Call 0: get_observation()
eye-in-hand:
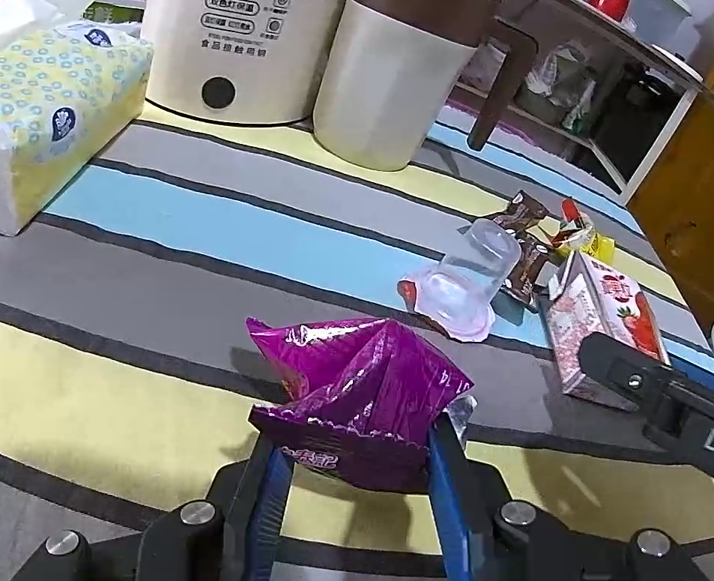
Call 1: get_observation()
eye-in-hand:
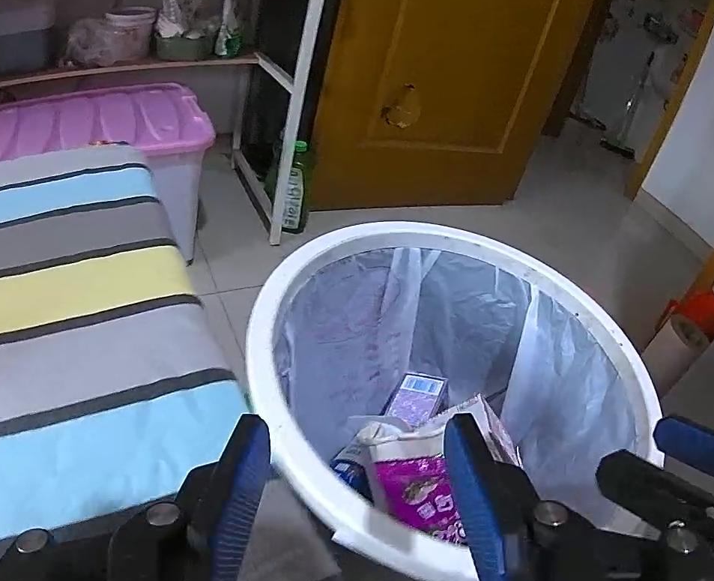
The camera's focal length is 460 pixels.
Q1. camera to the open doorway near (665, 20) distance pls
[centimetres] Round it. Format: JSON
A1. {"answer_cm": 245}

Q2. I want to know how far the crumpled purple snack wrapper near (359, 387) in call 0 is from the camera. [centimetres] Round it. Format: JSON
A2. {"answer_cm": 10}

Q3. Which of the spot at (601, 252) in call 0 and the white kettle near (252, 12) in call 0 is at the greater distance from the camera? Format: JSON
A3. {"answer": "spot at (601, 252) in call 0"}

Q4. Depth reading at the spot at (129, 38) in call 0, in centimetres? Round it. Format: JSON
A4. {"answer_cm": 21}

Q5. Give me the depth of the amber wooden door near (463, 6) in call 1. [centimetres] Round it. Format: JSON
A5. {"answer_cm": 100}

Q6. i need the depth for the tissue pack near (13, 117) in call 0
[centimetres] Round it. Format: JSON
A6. {"answer_cm": 13}

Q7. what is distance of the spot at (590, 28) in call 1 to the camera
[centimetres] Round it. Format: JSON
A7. {"answer_cm": 223}

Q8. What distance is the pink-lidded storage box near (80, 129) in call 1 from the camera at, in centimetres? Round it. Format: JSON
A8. {"answer_cm": 73}

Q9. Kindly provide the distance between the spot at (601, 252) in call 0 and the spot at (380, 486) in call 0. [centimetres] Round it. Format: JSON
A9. {"answer_cm": 25}

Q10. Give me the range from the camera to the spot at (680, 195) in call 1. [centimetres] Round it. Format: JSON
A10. {"answer_cm": 196}

